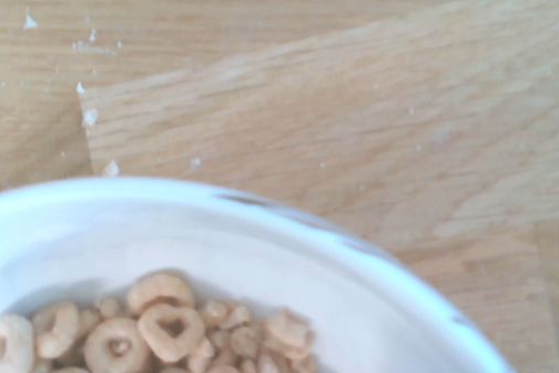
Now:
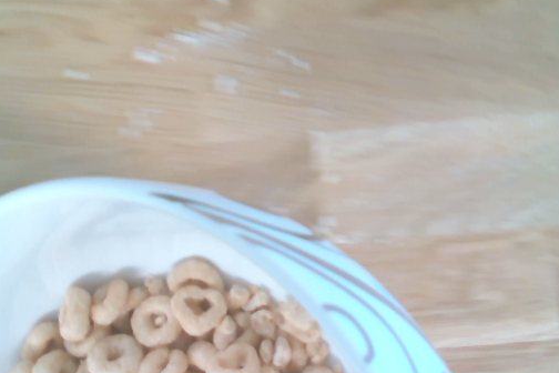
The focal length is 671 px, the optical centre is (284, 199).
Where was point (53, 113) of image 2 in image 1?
out of view
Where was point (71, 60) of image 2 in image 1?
out of view
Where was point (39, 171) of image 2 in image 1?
out of view
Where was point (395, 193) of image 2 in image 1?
[231, 188]
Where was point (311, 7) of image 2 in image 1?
out of view
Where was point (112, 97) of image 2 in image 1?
out of view
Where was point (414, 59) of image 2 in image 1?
out of view
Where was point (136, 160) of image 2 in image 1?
out of view
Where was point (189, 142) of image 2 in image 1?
out of view
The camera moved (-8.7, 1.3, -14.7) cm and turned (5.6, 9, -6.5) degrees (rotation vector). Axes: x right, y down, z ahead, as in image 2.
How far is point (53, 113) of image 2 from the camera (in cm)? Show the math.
In image 1: out of view, so can't triangulate
Depth: about 30.5 cm
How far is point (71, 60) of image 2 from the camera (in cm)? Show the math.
In image 1: out of view, so can't triangulate
Depth: about 30.7 cm
